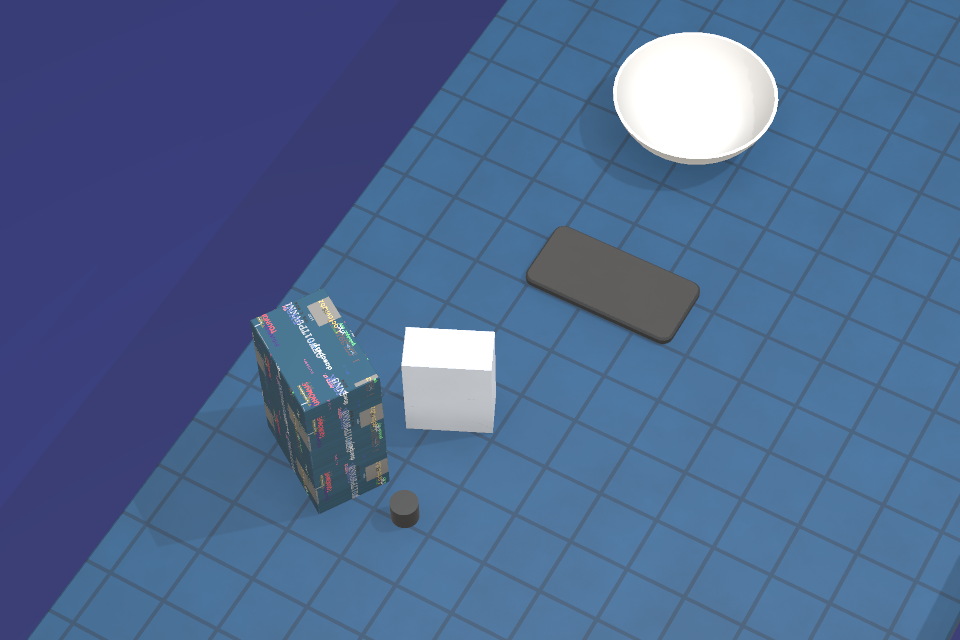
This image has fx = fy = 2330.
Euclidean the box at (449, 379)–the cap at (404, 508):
0.1 m.
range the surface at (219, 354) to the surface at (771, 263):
0.9 m.
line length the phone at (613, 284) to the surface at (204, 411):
0.4 m.
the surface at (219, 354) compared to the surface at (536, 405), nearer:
The surface at (536, 405).
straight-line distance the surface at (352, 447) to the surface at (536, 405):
0.2 m.
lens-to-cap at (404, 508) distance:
1.9 m.
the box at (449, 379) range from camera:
1.9 m.
